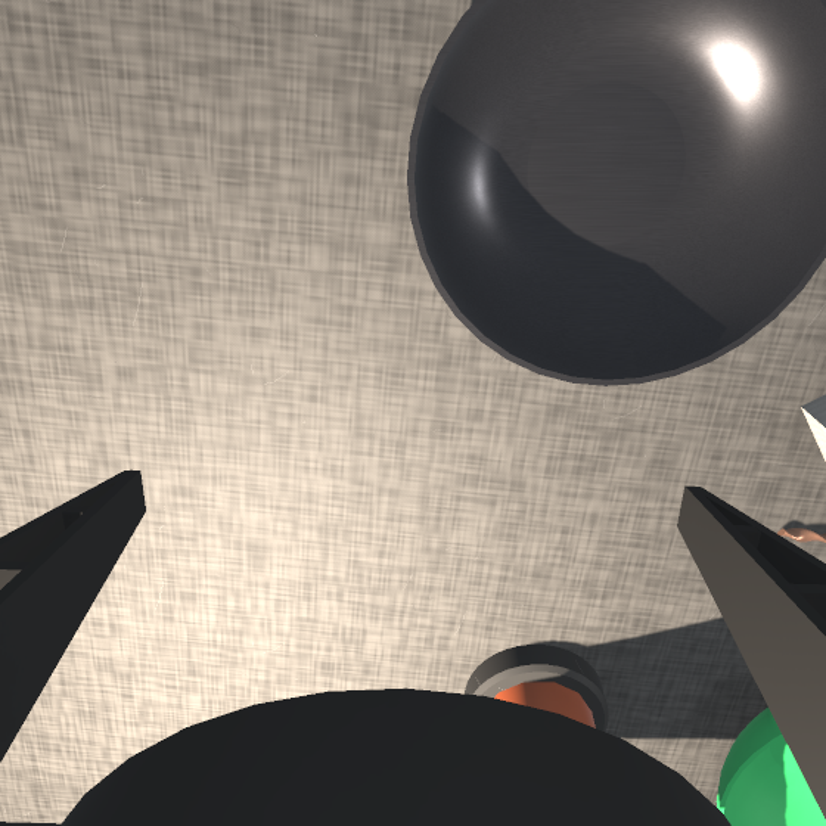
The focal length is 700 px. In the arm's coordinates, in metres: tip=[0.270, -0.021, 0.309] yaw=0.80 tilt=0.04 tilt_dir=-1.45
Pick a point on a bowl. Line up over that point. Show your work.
Bowl: at (623, 179)
Spot straight below the gripper: (430, 261)
Offset right in the image: about 0.087 m
Offset up in the image: about 0.041 m
Image right, in the arm's axes = (cos(yaw), sin(yaw)) = (cos(0.80), sin(0.80)) = (0.697, 0.717)
Image up, in the arm's axes = (-sin(yaw), cos(yaw)) = (-0.717, 0.697)
Move = offset right * image right + offset up * image up = 0.087 * (0.697, 0.717) + 0.041 * (-0.717, 0.697) = (0.031, 0.091) m
Target = tip + move = (0.270, -0.021) + (0.031, 0.091) = (0.301, 0.070) m
Length of the move = sqrt(0.031^2 + 0.091^2) = 0.096 m
Lined up before moving (within 0.02 m)? 0.096 >= 0.02, so no
